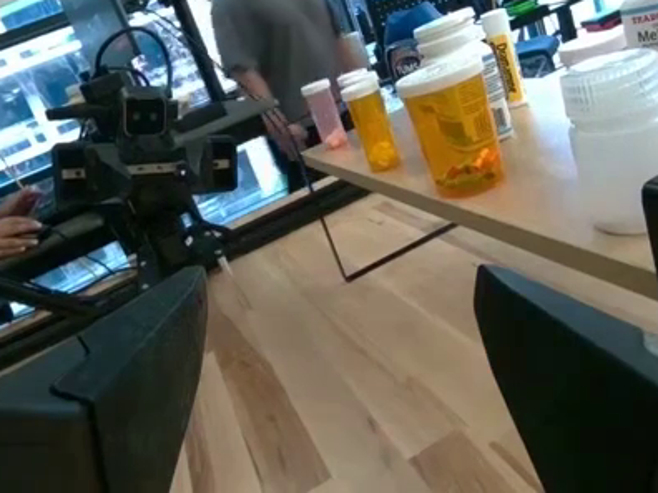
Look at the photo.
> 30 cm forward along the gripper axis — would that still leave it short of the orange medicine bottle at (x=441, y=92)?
No.
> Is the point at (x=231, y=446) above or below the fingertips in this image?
Below.
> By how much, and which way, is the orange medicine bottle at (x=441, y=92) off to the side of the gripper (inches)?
right: 2.5
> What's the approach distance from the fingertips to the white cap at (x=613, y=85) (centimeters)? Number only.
8.7
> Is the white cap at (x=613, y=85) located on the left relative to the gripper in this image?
No.
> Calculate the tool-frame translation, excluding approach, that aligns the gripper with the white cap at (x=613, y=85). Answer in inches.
right: 3.8 and up: 1.0
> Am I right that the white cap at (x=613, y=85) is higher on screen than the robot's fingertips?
Yes.
